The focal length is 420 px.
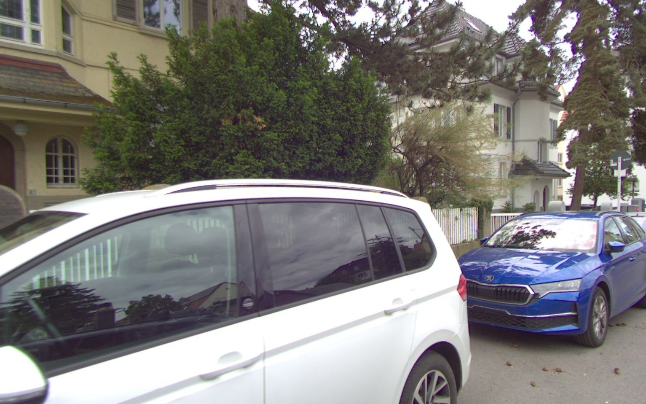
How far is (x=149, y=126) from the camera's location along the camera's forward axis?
20.2 ft

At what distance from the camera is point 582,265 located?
15.3 ft

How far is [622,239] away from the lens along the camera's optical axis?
206 inches

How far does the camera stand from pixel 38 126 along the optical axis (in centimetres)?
888

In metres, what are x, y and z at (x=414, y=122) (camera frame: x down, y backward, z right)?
(-1.80, -9.91, 2.15)

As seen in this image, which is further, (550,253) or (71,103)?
(71,103)

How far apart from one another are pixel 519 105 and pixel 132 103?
80.3 feet

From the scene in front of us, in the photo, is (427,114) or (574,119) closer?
(427,114)

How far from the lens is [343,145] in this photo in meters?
7.07

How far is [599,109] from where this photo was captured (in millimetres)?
19798

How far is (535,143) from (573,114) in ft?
14.6

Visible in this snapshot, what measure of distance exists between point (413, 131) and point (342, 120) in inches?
165

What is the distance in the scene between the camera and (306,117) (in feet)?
20.5

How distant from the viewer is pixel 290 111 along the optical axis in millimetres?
5888

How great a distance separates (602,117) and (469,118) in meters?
14.7

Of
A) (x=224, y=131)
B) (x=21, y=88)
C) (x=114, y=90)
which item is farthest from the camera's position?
(x=21, y=88)

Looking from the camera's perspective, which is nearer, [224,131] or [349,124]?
[224,131]

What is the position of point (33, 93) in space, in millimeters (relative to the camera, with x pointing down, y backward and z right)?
(-2038, -8087, -5681)

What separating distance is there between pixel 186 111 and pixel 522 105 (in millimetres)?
24007

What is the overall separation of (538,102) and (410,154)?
18597 millimetres

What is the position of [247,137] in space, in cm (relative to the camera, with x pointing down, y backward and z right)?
(-85, -575, -104)

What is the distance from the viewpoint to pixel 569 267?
15.2 feet

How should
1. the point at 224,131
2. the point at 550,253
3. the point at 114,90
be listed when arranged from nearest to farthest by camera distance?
the point at 550,253 → the point at 224,131 → the point at 114,90
